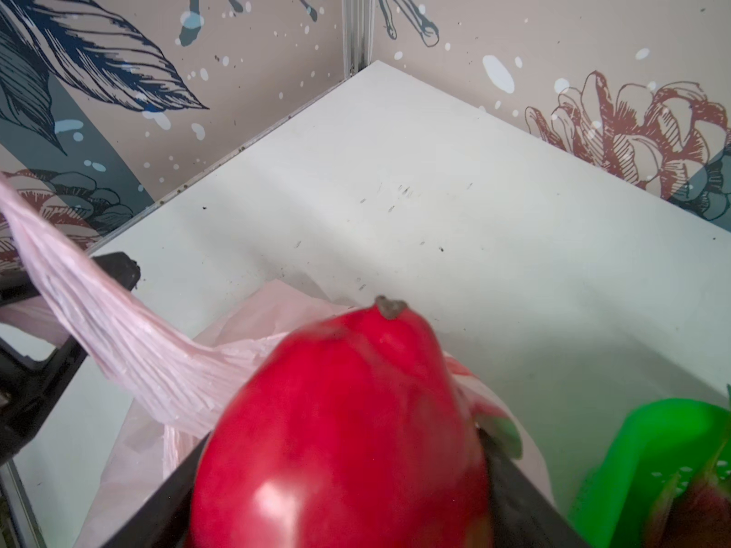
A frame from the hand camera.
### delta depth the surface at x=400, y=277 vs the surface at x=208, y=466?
About 30.6cm.

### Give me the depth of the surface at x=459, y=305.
About 35.4cm.

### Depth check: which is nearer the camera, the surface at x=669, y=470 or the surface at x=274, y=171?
The surface at x=669, y=470.

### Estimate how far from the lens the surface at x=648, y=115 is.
About 40.9cm.

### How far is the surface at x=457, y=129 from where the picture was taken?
About 49.5cm.

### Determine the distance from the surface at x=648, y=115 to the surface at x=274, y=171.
About 49.4cm.

